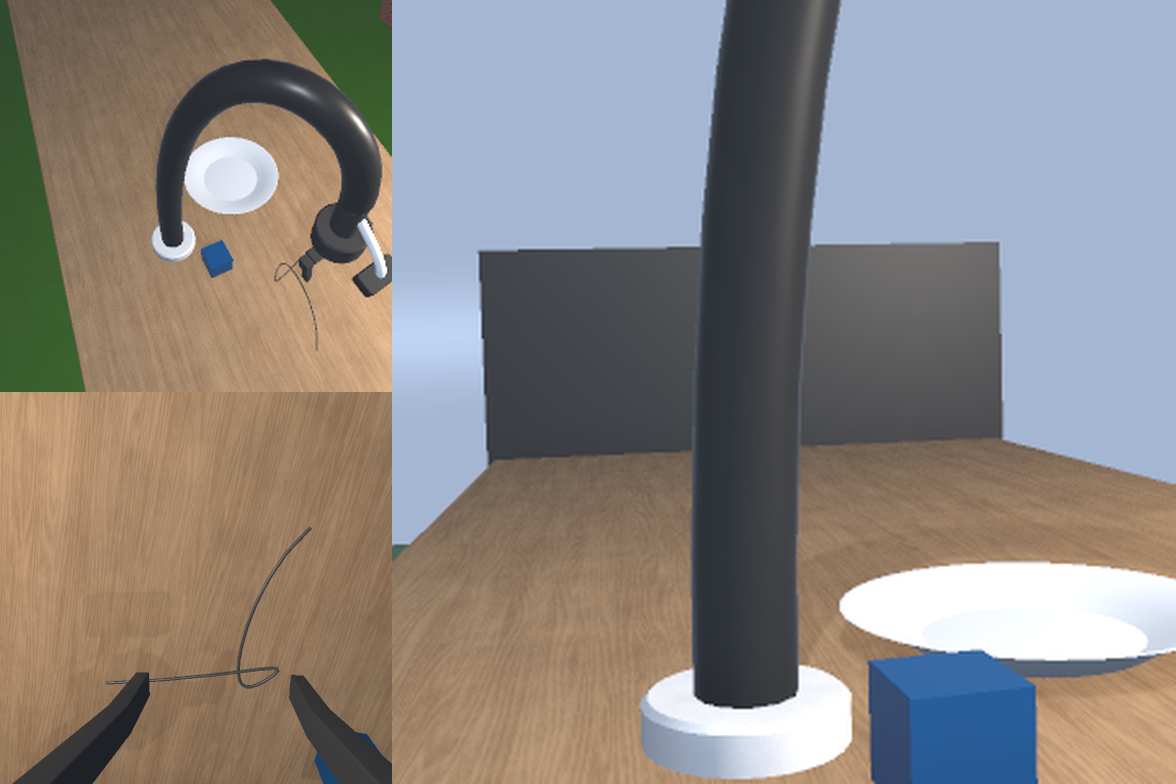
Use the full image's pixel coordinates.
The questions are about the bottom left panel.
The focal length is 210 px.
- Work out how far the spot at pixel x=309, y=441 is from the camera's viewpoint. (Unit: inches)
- Roughly 6.8 inches.
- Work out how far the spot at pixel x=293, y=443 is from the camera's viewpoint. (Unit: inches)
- Roughly 6.9 inches.
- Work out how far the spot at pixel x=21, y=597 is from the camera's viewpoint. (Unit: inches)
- Roughly 9.8 inches.
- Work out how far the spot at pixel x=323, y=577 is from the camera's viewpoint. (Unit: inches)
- Roughly 7.5 inches.
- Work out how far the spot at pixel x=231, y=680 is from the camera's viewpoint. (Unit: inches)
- Roughly 8.9 inches.
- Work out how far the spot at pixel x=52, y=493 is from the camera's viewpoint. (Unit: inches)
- Roughly 8.7 inches.
